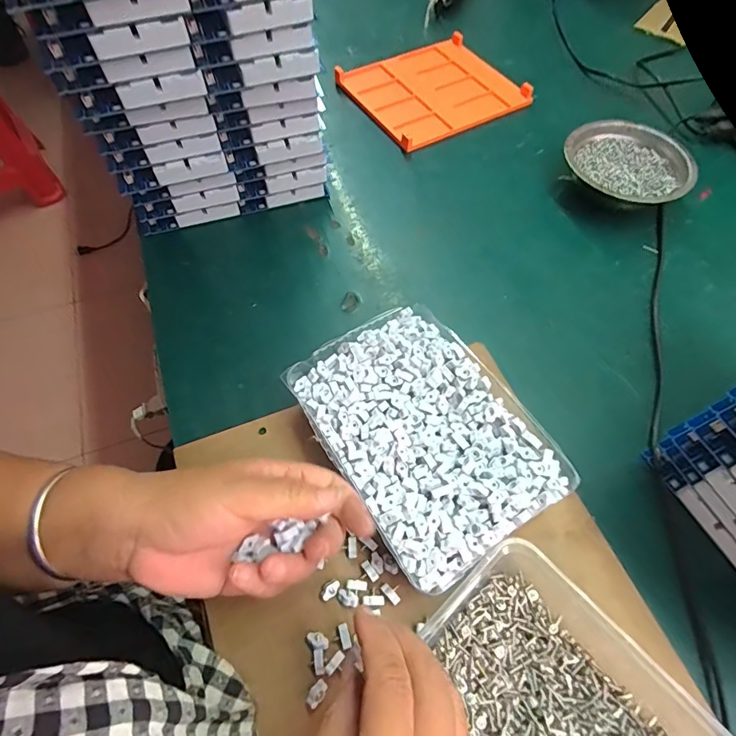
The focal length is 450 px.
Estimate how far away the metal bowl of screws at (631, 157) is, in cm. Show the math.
Edge pixels: (566, 139), (693, 188)
True size ≈ 14.6 cm
Size in pixels = √((693 - 566)² + (188 - 139)²) = 136 px
Distance from the camera = focal length × true size / size in pixels = 450 × 14.6 / 136 = 48.3 cm
